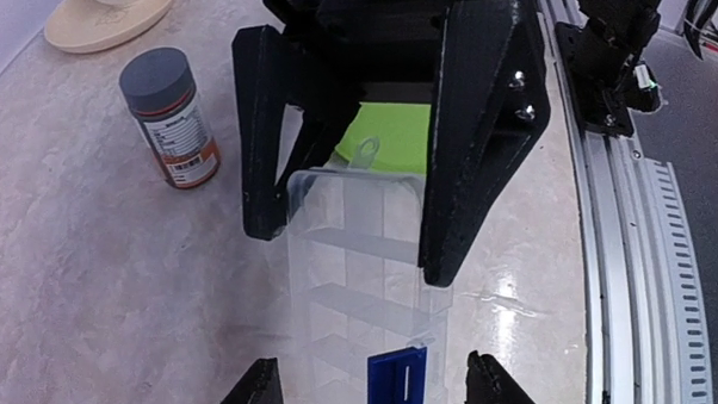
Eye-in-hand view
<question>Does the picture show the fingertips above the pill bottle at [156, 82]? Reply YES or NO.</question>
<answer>NO</answer>
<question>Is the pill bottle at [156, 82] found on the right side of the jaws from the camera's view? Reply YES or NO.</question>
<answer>NO</answer>
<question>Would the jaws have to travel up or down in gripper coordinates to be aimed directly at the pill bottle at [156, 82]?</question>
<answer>up</answer>
